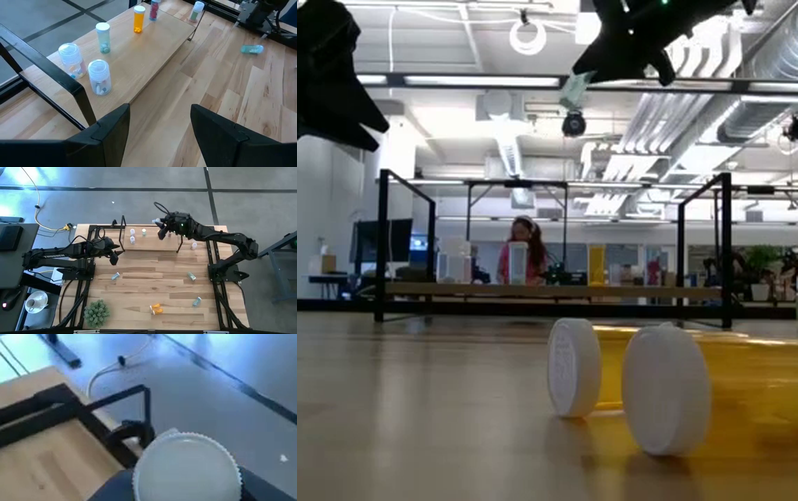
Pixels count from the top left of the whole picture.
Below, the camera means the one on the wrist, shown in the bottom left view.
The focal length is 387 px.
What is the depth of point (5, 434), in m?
0.610
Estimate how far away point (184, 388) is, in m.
2.287
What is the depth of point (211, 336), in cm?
279.2
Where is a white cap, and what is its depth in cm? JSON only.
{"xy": [188, 487], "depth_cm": 9.2}
